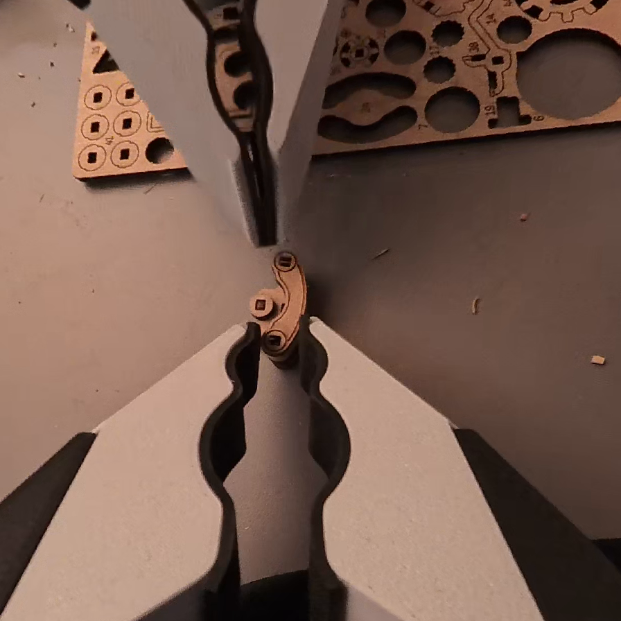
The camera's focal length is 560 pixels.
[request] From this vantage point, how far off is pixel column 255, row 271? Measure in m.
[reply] It's 0.180m away.
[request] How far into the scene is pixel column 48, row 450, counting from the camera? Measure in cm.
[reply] Pixel column 48, row 450 sits about 16.9cm away.
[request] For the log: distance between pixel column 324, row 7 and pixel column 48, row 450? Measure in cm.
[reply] Just about 14.5cm.
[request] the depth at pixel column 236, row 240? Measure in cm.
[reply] Its depth is about 18.5cm.
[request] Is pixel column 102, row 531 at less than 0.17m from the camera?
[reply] yes
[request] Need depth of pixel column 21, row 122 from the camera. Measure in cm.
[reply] Approximately 21.7cm.
